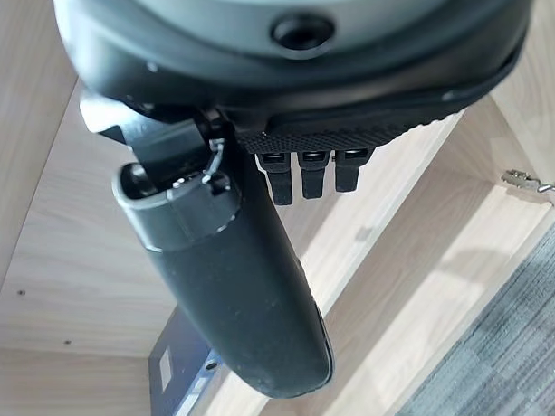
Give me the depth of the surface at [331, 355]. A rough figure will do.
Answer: Estimated at 121 millimetres.
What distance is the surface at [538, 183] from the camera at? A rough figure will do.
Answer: 407 millimetres.
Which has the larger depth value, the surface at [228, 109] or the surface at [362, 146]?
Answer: The surface at [362, 146], I'd say.
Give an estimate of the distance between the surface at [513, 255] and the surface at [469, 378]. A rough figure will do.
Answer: Roughly 266 millimetres.
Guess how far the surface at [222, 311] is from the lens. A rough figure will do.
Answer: 74 millimetres.
